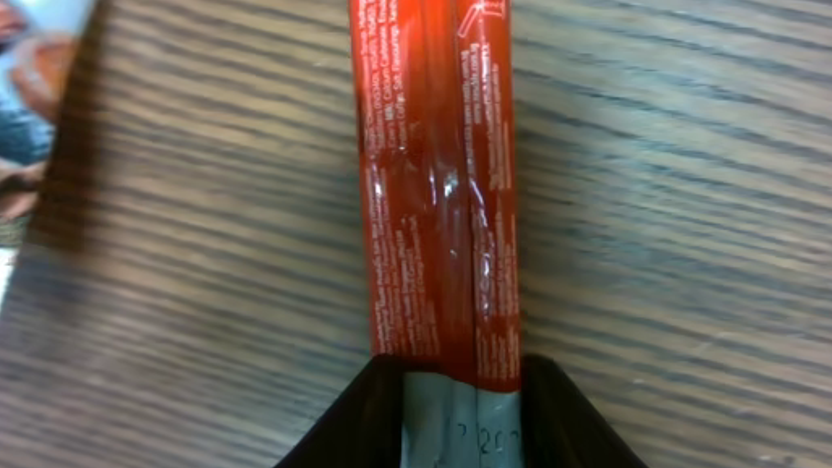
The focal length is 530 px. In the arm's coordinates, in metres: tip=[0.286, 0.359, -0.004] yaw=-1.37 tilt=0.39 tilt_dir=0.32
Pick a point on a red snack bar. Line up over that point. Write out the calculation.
Red snack bar: pixel (436, 146)
Where the gripper would land: (470, 385)
Offset right in the picture ≈ -0.006 m
Offset up in the picture ≈ 0.043 m
Picture right, in the arm's axes = (cos(yaw), sin(yaw)) = (cos(-1.37), sin(-1.37)) = (0.199, -0.980)
Picture up, in the arm's axes = (-sin(yaw), cos(yaw)) = (0.980, 0.199)
Move = offset right × picture right + offset up × picture up = -0.006 × (0.199, -0.980) + 0.043 × (0.980, 0.199) = (0.041, 0.014) m
Target = tip + move = (0.286, 0.359) + (0.041, 0.014) = (0.327, 0.373) m
Distance to move = √(0.041² + 0.014²) = 0.043 m
Lined up before the move (within 0.02 m)? 0.043 ≥ 0.02, so no
